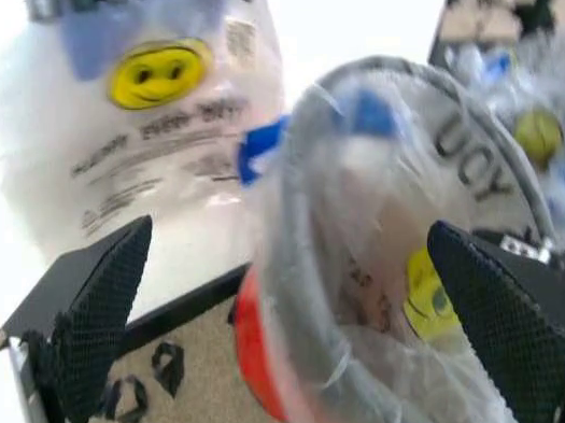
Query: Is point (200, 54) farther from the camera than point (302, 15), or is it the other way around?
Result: Point (302, 15).
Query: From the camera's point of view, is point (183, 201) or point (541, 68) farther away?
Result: Point (541, 68).
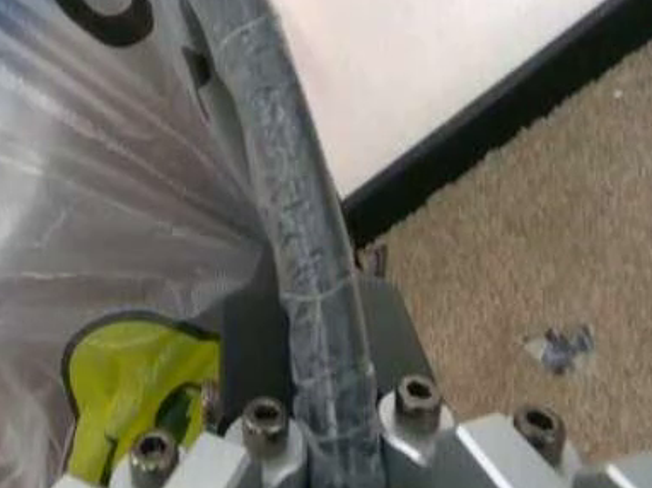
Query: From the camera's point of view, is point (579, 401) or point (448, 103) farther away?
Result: Point (448, 103).
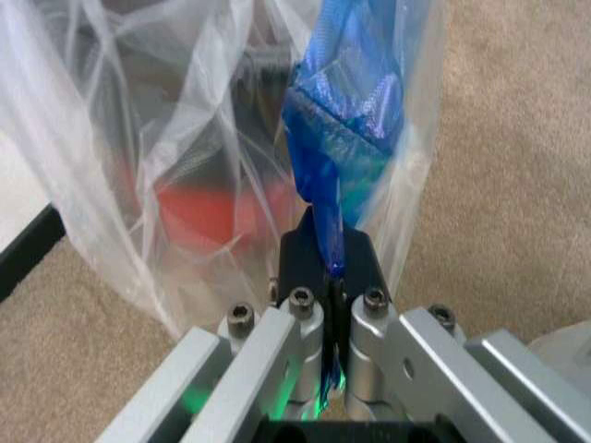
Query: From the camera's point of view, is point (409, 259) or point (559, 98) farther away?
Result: Point (559, 98).
